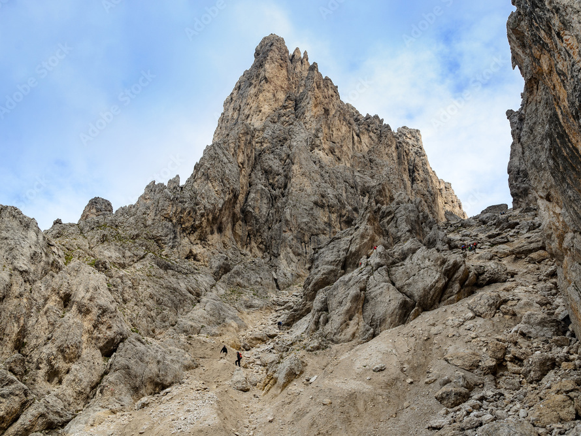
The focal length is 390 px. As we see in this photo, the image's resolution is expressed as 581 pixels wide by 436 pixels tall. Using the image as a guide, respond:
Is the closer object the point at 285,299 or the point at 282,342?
the point at 282,342

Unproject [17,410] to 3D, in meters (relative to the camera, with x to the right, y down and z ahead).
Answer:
(-12.68, 8.93, 18.05)

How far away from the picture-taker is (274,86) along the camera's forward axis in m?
71.4

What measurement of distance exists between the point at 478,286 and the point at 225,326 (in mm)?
18929

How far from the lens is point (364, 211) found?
40270 mm

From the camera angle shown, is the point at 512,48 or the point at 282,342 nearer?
the point at 512,48

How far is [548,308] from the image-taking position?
68.5 feet

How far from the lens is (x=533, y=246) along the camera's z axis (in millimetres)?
28250

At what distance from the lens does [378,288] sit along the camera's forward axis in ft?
90.0

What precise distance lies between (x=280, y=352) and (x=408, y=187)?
5134 cm

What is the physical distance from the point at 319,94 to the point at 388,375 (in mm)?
56568

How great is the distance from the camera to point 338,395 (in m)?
19.0

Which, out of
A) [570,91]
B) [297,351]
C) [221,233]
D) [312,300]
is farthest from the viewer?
[221,233]

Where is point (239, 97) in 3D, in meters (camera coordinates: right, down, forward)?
(-9.82, -23.17, 74.78)

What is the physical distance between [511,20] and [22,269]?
28.5 metres

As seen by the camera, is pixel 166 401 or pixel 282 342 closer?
pixel 166 401

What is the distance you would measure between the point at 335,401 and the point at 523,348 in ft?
30.6

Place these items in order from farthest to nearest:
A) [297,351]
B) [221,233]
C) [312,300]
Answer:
[221,233]
[312,300]
[297,351]

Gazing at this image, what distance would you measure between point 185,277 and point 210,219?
29.8 ft

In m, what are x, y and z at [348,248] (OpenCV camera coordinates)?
(5.49, 2.89, 36.73)

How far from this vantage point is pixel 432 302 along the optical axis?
25.3m

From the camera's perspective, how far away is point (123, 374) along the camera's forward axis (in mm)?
22321

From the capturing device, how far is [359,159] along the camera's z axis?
63.9 metres
